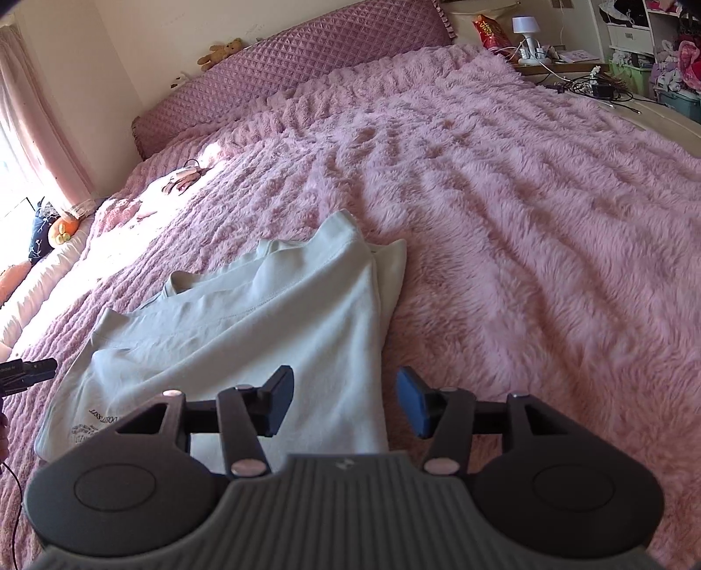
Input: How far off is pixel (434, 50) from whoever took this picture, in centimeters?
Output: 109 cm or so.
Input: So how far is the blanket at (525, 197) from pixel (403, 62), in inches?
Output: I'd say 52 in.
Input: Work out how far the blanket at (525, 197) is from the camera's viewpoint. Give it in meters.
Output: 0.29 m.
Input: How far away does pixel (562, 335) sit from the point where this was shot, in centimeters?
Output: About 18 cm.
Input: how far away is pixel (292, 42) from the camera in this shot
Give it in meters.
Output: Depth: 1.38 m.
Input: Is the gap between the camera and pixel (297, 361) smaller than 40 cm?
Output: Yes.
